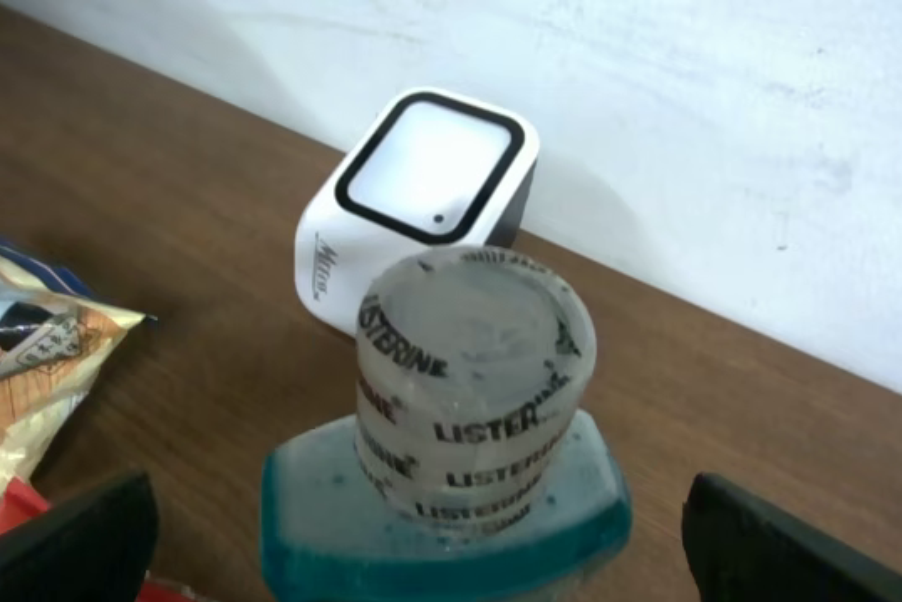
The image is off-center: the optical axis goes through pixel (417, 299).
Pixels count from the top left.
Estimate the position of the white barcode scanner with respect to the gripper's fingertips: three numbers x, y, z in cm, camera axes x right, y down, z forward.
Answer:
(0.4, -8.9, 17.4)
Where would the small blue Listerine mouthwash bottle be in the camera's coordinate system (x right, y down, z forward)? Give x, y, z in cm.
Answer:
(0.4, 2.9, 7.8)
